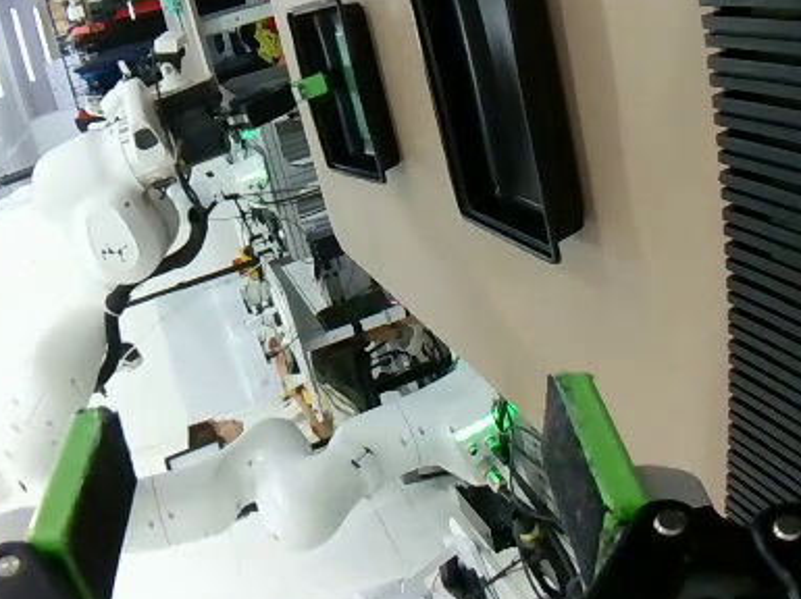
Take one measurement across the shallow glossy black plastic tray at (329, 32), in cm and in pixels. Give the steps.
Physical size ≈ 20.1 cm
Edges: (322, 0), (366, 180)
Size in pixels = √((366 − 322)² + (180 − 0)²) = 185 px
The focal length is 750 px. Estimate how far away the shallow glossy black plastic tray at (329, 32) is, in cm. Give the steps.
Depth = focal length × physical size ÷ size in pixels = 750 × 20.1 ÷ 185 = 81.5 cm
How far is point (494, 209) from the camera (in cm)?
53.0
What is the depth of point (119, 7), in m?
3.739
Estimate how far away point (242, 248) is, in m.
3.099
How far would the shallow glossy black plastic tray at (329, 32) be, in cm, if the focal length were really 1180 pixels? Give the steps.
Depth = focal length × physical size ÷ size in pixels = 1180 × 20.1 ÷ 185 = 128.2 cm
